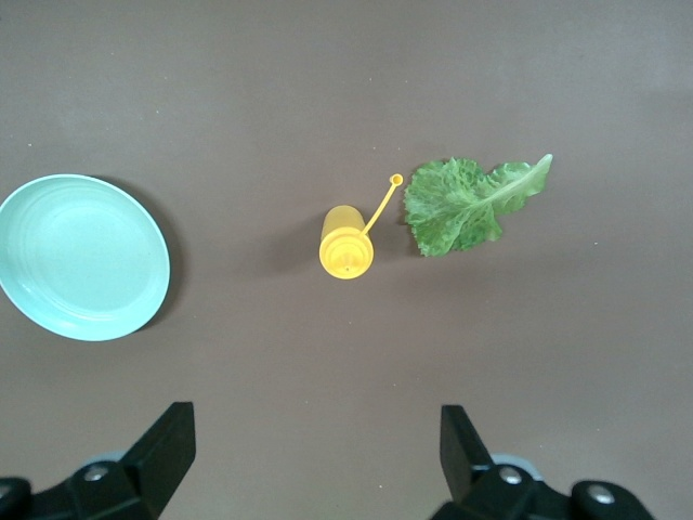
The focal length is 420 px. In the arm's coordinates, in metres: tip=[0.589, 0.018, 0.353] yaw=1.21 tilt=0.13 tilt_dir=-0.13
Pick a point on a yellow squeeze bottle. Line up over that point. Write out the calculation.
Yellow squeeze bottle: at (344, 243)
Going straight down, the gripper lands at: (327, 273)
Error right in the image ≈ 0.017 m
Error up in the image ≈ 0.027 m
Image right, in the arm's axes = (cos(yaw), sin(yaw)) = (cos(1.21), sin(1.21)) = (0.353, 0.936)
Image up, in the arm's axes = (-sin(yaw), cos(yaw)) = (-0.936, 0.353)
Move = error right * image right + error up * image up = 0.017 * (0.353, 0.936) + 0.027 * (-0.936, 0.353) = (-0.019, 0.025) m
New position = tip + move = (0.589, 0.018) + (-0.019, 0.025) = (0.570, 0.043) m
Distance to move = sqrt((-0.019)^2 + 0.025^2) = 0.031 m
Lined up before moving (within 0.02 m)? 0.031 >= 0.02, so no
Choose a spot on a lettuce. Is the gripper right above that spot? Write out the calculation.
Lettuce: at (453, 200)
Going straight down, the gripper lands at: (327, 273)
Error right in the image ≈ 0.144 m
Error up in the image ≈ 0.048 m
Image right, in the arm's axes = (cos(yaw), sin(yaw)) = (cos(1.21), sin(1.21)) = (0.353, 0.936)
Image up, in the arm's axes = (-sin(yaw), cos(yaw)) = (-0.936, 0.353)
Move = error right * image right + error up * image up = 0.144 * (0.353, 0.936) + 0.048 * (-0.936, 0.353) = (0.006, 0.152) m
New position = tip + move = (0.589, 0.018) + (0.006, 0.152) = (0.595, 0.170) m
Distance to move = sqrt(0.006^2 + 0.152^2) = 0.152 m
Lined up (within 0.02 m)? 0.152 >= 0.02, so no
